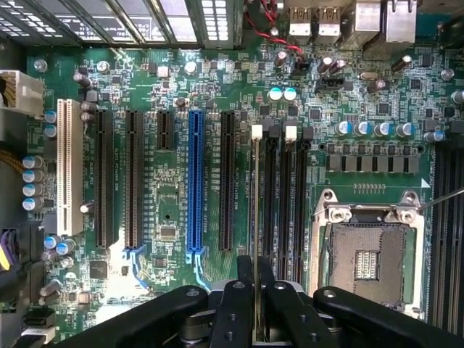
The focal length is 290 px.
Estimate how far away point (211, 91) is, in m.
0.19
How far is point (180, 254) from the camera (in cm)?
19.4
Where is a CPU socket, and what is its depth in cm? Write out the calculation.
Position in the image: (366, 254)
Opposite edges: (310, 253), (423, 254)
Span in pixels = sqrt((423 - 310)^2 + (254 - 253)^2) = 113 px
Physical span ≈ 7.7 cm
Depth = focal length * physical span / span in pixels = 290 * 7.7 / 113 = 19.8 cm
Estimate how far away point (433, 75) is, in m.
0.19
